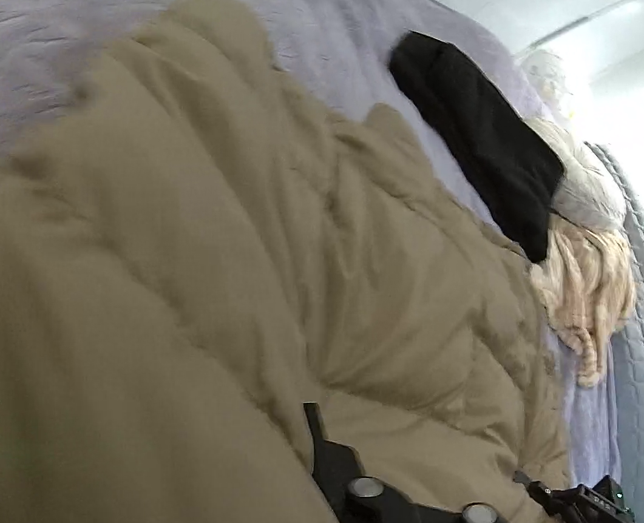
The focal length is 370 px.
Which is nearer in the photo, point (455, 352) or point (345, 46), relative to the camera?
point (455, 352)

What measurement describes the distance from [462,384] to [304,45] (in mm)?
364

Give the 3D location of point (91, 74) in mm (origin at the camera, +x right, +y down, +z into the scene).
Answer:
(-77, -71, 105)

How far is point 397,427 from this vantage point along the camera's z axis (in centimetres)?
14.8

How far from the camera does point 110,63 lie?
11.1 cm

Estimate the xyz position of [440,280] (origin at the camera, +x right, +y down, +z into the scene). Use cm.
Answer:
(6.0, 0.8, 18.3)

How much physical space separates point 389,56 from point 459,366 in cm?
56.0

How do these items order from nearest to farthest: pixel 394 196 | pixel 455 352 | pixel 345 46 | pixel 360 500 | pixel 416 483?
pixel 360 500 < pixel 416 483 < pixel 455 352 < pixel 394 196 < pixel 345 46

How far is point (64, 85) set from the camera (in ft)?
0.510

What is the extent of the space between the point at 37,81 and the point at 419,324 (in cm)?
23.1

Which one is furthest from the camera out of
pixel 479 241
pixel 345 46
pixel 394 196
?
pixel 345 46

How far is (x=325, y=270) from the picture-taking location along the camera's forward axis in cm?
14.1

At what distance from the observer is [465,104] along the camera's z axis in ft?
1.851

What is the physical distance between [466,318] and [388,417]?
7.2 cm

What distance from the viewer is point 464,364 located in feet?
0.569

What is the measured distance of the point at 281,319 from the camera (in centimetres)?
10.9

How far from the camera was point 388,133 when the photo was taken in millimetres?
287

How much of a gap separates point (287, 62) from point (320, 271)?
10.57 inches

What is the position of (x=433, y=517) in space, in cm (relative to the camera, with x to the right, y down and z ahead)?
(2.7, 5.3, 6.5)

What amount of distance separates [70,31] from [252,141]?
0.567ft

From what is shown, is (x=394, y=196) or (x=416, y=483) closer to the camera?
(x=416, y=483)

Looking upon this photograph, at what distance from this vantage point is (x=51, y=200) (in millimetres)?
74
